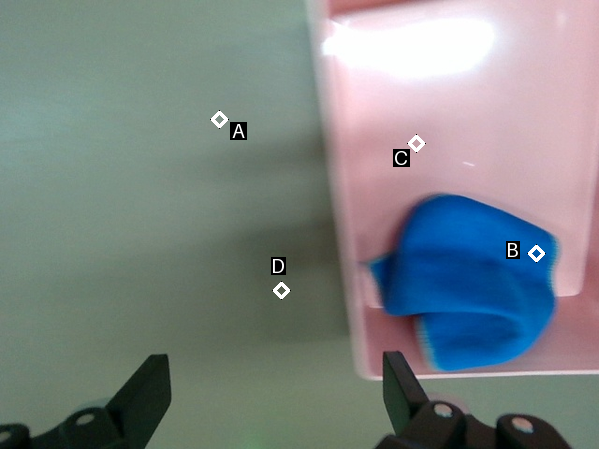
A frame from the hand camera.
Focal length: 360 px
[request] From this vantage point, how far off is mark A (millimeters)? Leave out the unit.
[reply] 358
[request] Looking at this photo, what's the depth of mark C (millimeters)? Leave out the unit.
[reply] 341
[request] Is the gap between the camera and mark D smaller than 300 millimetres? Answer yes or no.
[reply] No.
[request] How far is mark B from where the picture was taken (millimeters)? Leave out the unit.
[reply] 344
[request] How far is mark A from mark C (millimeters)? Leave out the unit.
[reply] 193
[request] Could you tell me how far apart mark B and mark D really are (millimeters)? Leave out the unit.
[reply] 264
